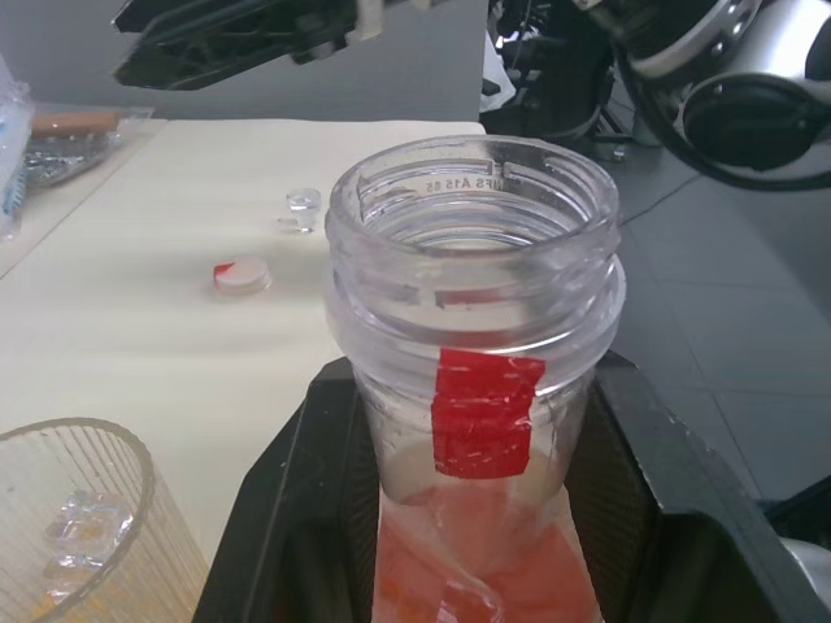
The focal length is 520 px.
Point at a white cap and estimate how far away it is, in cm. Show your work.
Pixel: (247, 275)
Edges: (213, 275), (270, 275)
Apparent span = 270 - 213 = 57 px
True span ≈ 3.9 cm
Distance = focal length × true span / apparent span = 520 × 3.9 / 57 = 35.6 cm
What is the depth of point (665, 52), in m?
0.246
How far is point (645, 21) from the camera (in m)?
0.240
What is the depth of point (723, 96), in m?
0.244
